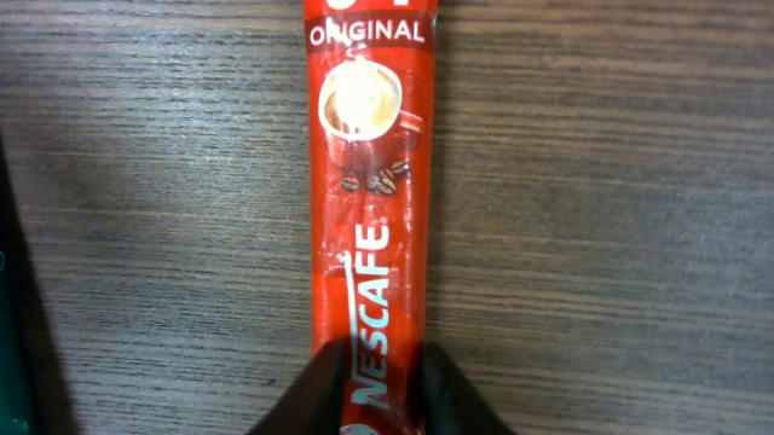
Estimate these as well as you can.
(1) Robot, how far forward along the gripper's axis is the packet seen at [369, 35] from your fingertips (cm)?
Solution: 1.8 cm from the fingertips.
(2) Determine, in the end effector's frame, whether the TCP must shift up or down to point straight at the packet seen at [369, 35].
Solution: Go up.
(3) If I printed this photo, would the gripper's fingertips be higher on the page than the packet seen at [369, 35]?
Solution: No.
